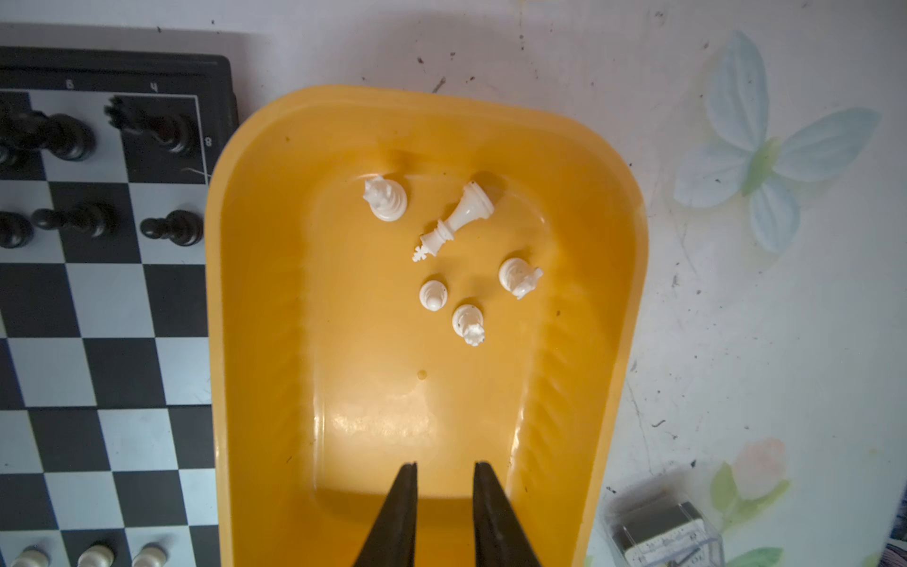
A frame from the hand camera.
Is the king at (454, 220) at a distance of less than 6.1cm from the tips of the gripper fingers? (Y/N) N
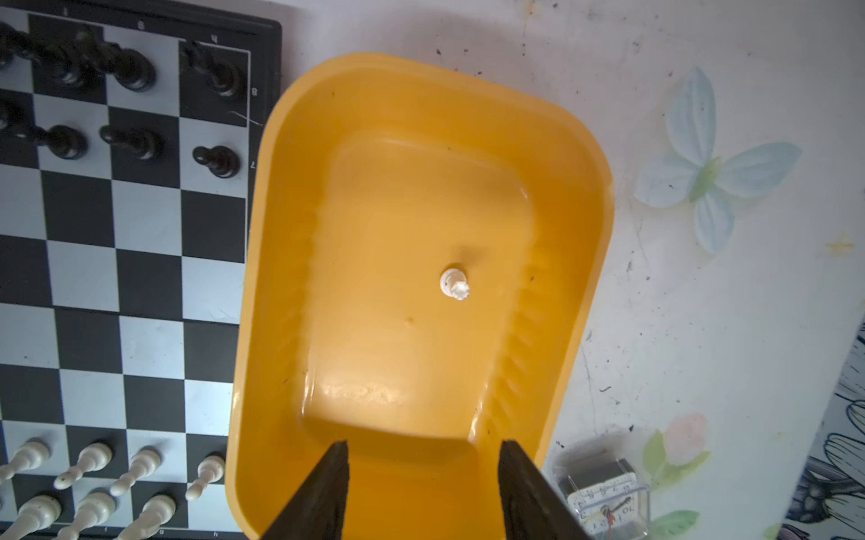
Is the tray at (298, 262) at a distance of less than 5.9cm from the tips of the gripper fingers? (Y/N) N
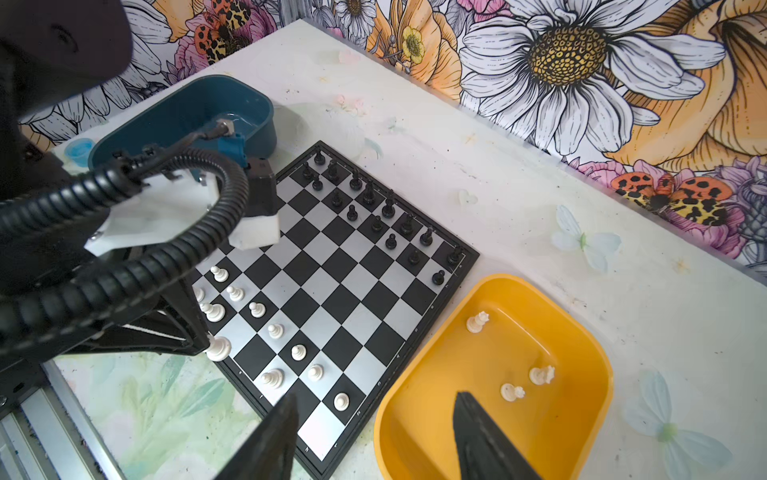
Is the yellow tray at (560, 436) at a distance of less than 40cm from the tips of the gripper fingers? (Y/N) Y
